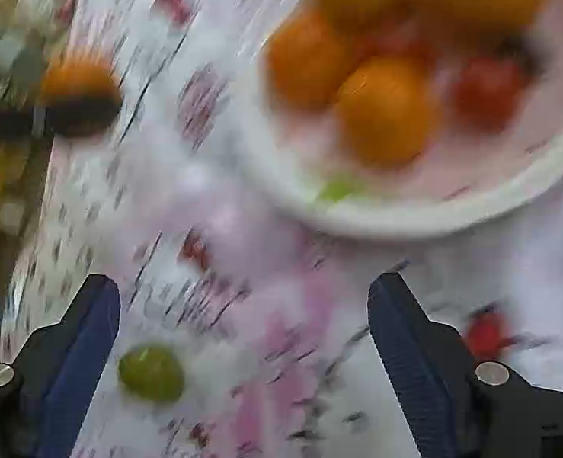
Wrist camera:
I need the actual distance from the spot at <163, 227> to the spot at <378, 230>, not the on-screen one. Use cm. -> ~13.8 centimeters
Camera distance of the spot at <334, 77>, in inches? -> ~8.3 inches
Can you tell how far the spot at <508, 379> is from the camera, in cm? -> ~8.0 centimeters
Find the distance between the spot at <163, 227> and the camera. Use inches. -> ~10.3 inches
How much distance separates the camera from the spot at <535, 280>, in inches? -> ~6.2 inches
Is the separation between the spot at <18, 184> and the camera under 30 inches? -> No
